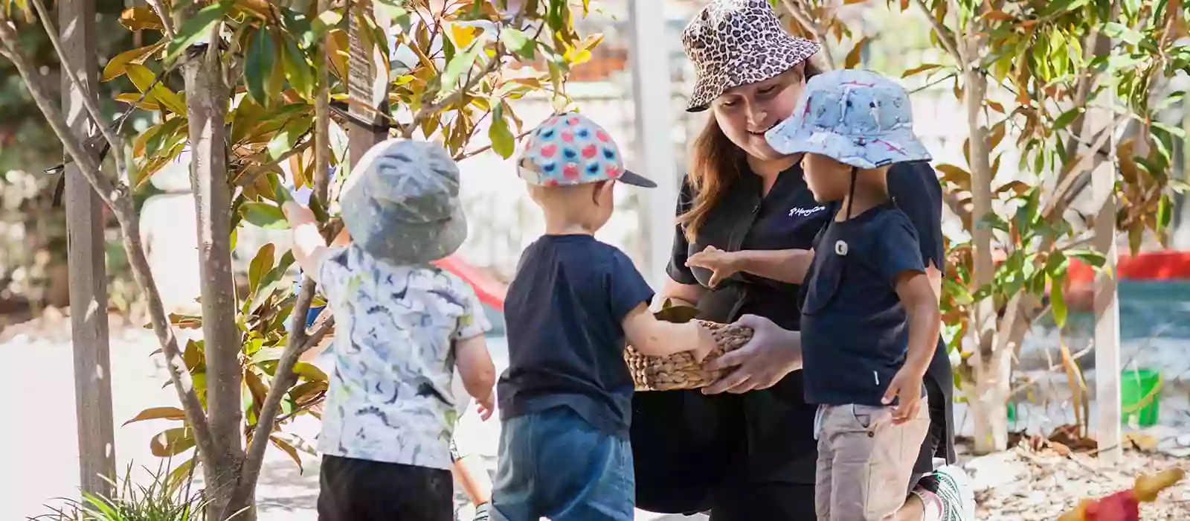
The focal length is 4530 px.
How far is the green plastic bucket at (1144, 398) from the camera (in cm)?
1272.1
